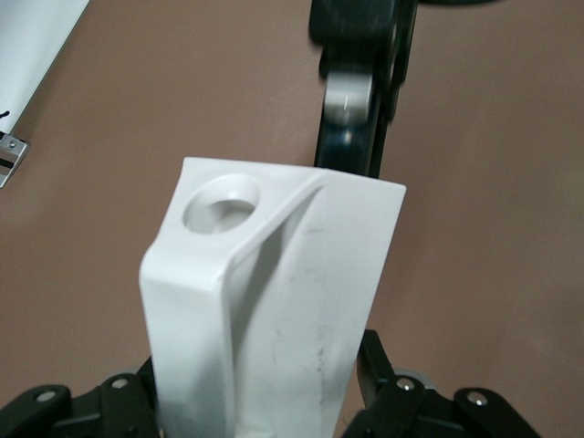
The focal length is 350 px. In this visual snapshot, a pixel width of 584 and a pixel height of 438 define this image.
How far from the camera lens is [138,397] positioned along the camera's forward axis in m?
0.103

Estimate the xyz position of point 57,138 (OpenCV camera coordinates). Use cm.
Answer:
(-38.6, -13.8, 56.9)

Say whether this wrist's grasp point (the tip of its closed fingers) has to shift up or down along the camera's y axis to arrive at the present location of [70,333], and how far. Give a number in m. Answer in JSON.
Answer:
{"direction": "down", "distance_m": 0.107}

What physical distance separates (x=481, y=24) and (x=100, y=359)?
0.829 meters

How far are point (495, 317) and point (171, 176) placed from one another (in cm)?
55.9

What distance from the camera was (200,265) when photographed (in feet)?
0.266

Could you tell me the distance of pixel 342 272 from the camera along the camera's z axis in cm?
12.0

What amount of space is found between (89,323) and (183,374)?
0.538 m

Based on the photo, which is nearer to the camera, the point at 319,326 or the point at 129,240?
the point at 319,326

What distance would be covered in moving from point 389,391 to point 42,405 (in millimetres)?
99

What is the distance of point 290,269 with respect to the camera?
0.107 meters

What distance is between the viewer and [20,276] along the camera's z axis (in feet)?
1.783

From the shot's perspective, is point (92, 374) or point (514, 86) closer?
point (92, 374)

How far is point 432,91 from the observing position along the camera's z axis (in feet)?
1.933

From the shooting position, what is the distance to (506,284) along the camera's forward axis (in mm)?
555

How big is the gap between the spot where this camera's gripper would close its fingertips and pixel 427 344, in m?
0.453

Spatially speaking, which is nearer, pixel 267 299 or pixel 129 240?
pixel 267 299

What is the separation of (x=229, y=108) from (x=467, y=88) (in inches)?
15.75

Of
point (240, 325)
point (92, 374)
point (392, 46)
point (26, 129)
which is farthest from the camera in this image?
point (26, 129)

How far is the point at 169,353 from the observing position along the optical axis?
9.3 centimetres

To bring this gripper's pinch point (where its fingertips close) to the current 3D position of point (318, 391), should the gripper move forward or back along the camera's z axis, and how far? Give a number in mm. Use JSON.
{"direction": "back", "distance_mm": 33}

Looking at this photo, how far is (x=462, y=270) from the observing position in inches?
21.90

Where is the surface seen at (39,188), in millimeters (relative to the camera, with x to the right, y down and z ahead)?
(-408, -55, 560)

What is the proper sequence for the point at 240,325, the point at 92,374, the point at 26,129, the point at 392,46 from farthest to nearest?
the point at 26,129, the point at 92,374, the point at 392,46, the point at 240,325

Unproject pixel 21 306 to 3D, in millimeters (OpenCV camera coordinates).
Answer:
(-420, 128, 539)

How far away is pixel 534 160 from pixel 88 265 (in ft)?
2.417

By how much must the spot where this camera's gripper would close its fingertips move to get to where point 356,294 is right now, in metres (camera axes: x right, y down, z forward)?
(0.033, -0.036, -0.036)
